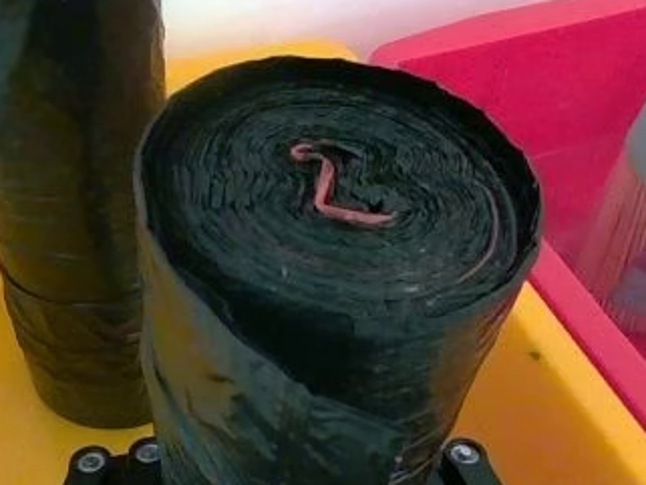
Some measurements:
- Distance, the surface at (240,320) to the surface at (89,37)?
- 77 mm
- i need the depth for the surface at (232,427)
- 93 mm
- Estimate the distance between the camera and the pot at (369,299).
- Not visible
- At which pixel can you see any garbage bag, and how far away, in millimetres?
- (335,304), 84 mm
